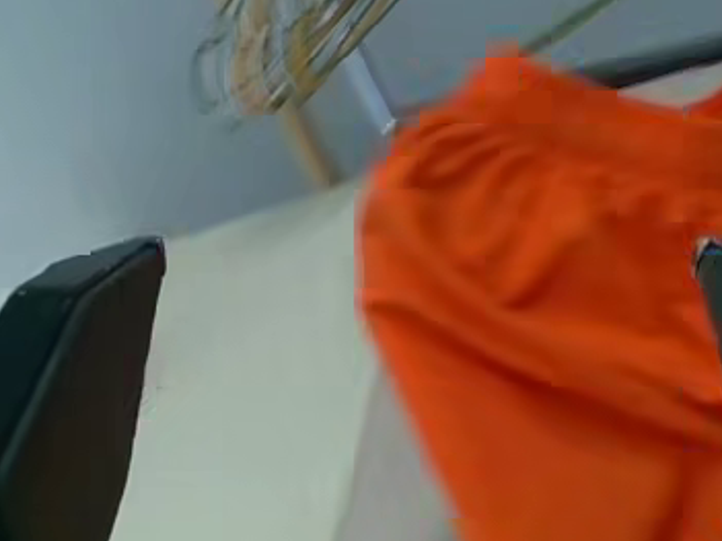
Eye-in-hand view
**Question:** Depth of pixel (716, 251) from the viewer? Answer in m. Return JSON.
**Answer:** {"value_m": 0.103}

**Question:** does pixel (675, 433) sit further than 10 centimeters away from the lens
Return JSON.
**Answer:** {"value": true}

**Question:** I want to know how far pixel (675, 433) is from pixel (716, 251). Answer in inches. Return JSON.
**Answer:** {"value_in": 6.6}

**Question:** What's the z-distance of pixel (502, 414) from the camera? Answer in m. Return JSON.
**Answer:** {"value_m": 0.249}

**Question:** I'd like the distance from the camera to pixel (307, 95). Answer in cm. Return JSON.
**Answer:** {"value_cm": 70.3}

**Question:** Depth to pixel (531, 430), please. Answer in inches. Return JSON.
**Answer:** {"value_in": 9.8}

